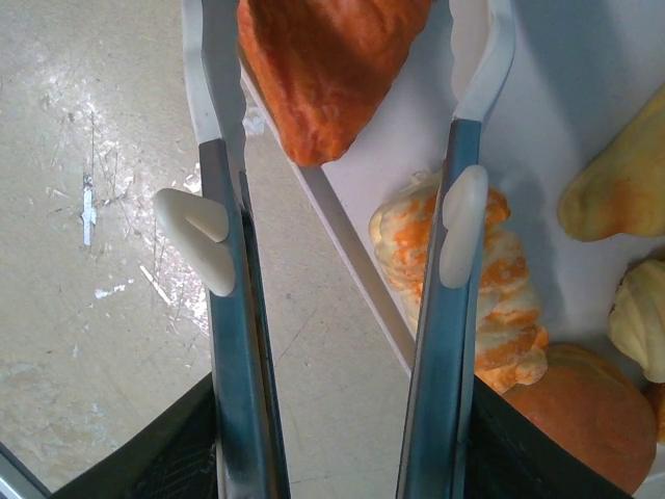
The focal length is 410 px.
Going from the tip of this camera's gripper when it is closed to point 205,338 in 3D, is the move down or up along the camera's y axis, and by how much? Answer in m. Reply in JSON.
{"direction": "down", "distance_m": 0.020}

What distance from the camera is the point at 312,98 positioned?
14.6 centimetres

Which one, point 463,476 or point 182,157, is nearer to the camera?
point 463,476

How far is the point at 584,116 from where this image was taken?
189 mm

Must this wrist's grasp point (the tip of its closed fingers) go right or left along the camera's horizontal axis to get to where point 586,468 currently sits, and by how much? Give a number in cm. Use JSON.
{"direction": "right", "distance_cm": 3.3}

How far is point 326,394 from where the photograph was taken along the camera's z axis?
0.244 meters

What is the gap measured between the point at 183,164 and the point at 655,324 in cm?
23.9

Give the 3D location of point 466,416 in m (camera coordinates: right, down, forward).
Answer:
(0.024, 0.030, 0.072)

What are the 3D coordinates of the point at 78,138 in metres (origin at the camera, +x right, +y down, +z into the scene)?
(-0.125, -0.053, 0.199)

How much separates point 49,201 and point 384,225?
0.174m

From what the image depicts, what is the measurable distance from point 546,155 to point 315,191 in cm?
11.3

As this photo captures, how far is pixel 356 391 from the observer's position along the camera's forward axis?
24.3cm

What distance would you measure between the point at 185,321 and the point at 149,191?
75 mm

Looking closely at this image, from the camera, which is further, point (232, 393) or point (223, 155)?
point (223, 155)

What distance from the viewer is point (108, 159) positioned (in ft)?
0.663

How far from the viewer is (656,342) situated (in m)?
0.190

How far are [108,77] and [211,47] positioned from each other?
0.121 metres

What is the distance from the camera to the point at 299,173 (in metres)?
0.190

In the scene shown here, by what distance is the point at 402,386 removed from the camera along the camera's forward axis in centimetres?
24.1

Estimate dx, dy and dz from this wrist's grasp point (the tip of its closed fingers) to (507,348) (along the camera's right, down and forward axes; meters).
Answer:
(0.075, 0.012, 0.081)

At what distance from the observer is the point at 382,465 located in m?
0.261

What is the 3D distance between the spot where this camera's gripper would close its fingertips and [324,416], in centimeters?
17.0

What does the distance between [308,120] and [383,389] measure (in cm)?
16.5

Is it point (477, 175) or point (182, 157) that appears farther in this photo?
point (182, 157)

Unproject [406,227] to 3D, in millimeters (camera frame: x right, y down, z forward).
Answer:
(30, -8, 165)

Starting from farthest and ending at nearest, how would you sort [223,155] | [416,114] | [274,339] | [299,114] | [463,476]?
[274,339], [416,114], [299,114], [223,155], [463,476]

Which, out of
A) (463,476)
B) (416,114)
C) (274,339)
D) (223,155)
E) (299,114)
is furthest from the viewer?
(274,339)
